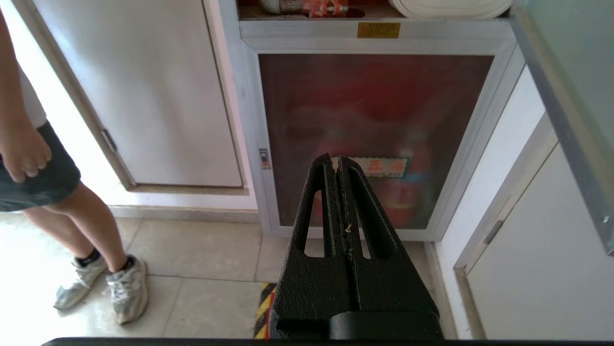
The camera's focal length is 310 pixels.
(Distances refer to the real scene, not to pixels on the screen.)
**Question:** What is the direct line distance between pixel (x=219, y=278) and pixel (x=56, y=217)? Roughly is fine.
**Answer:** About 61 cm.

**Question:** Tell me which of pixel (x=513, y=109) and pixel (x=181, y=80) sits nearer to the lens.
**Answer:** Pixel (x=513, y=109).

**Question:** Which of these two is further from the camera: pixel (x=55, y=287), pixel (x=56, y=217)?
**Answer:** Pixel (x=55, y=287).

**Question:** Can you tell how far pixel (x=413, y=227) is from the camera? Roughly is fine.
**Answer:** About 118 cm.

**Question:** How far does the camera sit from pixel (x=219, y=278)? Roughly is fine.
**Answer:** About 129 cm.

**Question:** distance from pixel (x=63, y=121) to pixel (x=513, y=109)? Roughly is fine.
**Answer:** About 147 cm.

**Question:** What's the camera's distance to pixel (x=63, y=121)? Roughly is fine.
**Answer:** About 116 cm.

